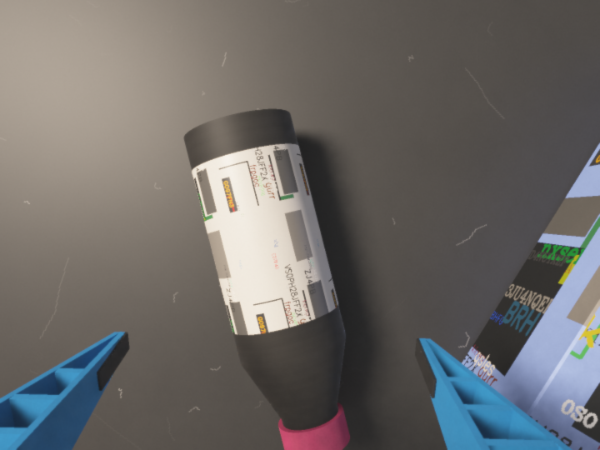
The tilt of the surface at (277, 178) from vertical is 56°.
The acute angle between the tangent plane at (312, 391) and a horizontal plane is 27°.
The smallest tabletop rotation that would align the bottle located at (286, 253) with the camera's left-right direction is 76°.
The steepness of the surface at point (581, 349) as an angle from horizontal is 0°.
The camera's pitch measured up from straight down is 4°.
